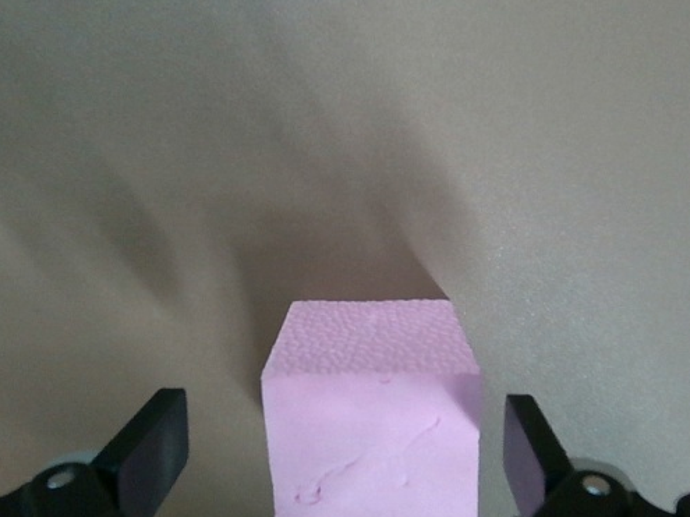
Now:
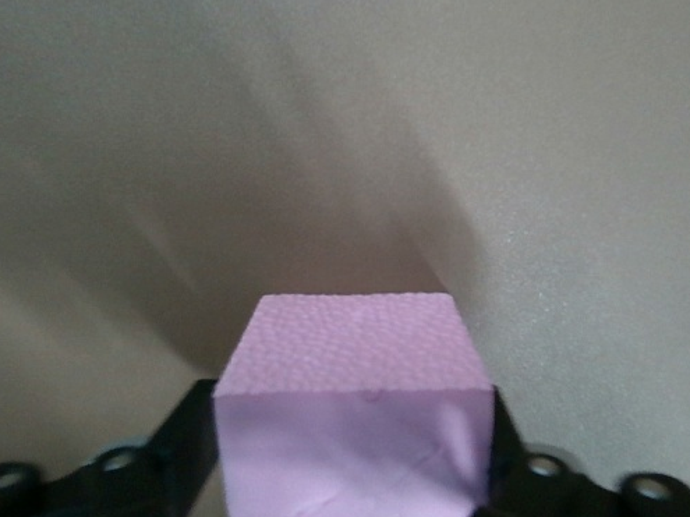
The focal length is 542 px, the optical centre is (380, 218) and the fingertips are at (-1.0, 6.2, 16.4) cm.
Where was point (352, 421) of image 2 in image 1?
[369, 399]
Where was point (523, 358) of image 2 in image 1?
[513, 356]
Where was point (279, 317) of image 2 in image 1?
[307, 319]
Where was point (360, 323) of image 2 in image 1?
[374, 324]
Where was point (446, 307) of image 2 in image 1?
[446, 311]
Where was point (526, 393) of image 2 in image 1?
[516, 386]
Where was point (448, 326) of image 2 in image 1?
[447, 326]
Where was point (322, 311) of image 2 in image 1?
[343, 314]
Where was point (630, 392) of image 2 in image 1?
[607, 386]
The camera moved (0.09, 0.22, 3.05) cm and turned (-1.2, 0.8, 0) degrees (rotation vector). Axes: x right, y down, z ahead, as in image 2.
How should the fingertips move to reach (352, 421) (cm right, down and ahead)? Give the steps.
Match in image 1: (369, 399)
Lens distortion: small
Corrected for the turn = (369, 399) rotated by (1.2, -0.8, 0) degrees = (362, 387)
Disparity in y = 387 − 421 = -34 px
Pixels from centre = 387 − 218 = 169 px
Depth = (focal length × move down − pixels from centre × move ahead) ÷ disparity = (542 × 0.22 − 169 × 3.05) ÷ (-34) = (119.24 − 515.45) ÷ (-34) = -396.21 ÷ (-34) = 11.7 cm
Right of the camera = (x − centre x) × depth ÷ focal length = (352 − 380) × 11.7 ÷ 542 = -0.6 cm
Down from the camera = (y − centre y) × depth ÷ focal length = (421 − 218) × 11.7 ÷ 542 = 4.4 cm
From the fingertips = (right, down, depth) − fingertips = (-0.6, 4.4, 11.7) − (-1.0, 6.2, 16.4) = (0.4, -1.8, -4.7) cm
Between the fingers? no
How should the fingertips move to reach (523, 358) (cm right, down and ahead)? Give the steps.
Match in image 1: (513, 356)
Lens distortion: small
Corrected for the turn = (513, 356) rotated by (1.2, -0.8, 0) degrees = (504, 344)
Disparity in x = 504 − 523 = -19 px
Pixels from centre = 504 − 380 = 124 px
Depth = (focal length × move right − pixels from centre × move ahead) ÷ disparity = (542 × 0.09 − 124 × 3.05) ÷ (-19) = (48.78 − 378.2) ÷ (-19) = -329.42 ÷ (-19) = 17.3 cm
Right of the camera = (x − centre x) × depth ÷ focal length = (523 − 380) × 17.3 ÷ 542 = 4.6 cm
Down from the camera = (y − centre y) × depth ÷ focal length = (358 − 218) × 17.3 ÷ 542 = 4.5 cm
From the fingertips = (right, down, depth) − fingertips = (4.6, 4.5, 17.3) − (-1.0, 6.2, 16.4) = (5.6, -1.7, 0.9) cm
Between the fingers? no
